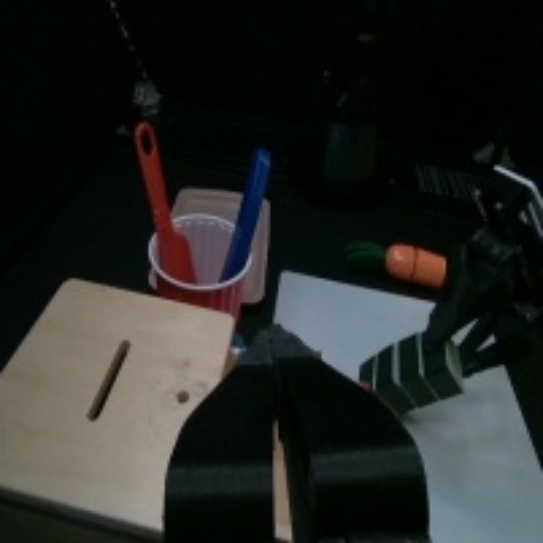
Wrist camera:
How far off is the point at [120, 131] from whoever took this picture? Answer: 793mm.
From the camera, how far is the red cup at [203, 263]? Answer: 403mm.
Tell me if the point at [193, 339] is farther away than the wooden box at [95, 406]. Answer: Yes.
the point at [287, 393] further than 52mm from cam Answer: Yes.
dist the wooden box at [95, 406] to the red cup at [203, 263]? Answer: 183mm.
What is the distance between the camera and the point at [131, 187]? Answer: 654mm.
How far is the point at [466, 160] from me, looking through this camera? Answer: 867mm.
Answer this for the image: the point at [163, 190] closer to the camera than the point at [149, 220]? Answer: Yes.
